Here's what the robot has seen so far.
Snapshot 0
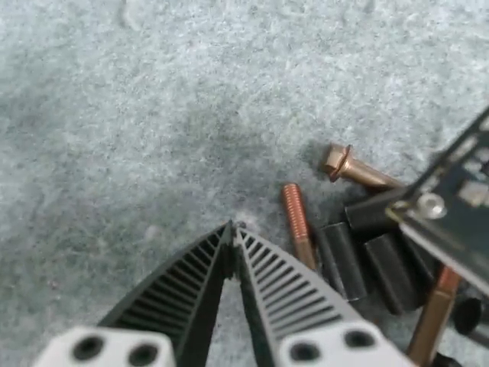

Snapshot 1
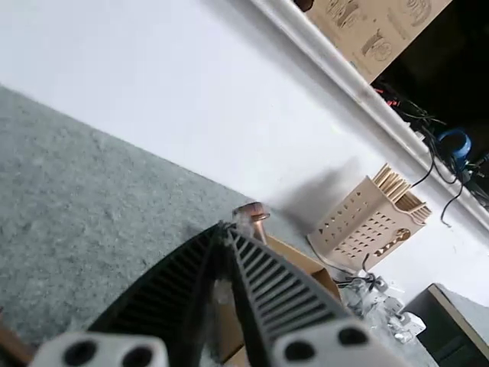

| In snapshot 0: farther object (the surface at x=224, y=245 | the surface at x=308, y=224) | the surface at x=308, y=224 |
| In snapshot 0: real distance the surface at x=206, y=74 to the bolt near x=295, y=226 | 98 mm |
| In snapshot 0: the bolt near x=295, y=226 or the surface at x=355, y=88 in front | the bolt near x=295, y=226 |
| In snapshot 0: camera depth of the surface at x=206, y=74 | 193 mm |
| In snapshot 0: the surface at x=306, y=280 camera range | 95 mm |
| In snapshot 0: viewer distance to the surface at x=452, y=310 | 153 mm |
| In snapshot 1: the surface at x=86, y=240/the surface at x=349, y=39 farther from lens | the surface at x=349, y=39 |
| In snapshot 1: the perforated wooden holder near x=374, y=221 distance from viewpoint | 600 mm |
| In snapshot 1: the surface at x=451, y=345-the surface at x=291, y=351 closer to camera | the surface at x=291, y=351 |
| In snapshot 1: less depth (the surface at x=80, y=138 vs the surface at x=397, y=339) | the surface at x=80, y=138 |
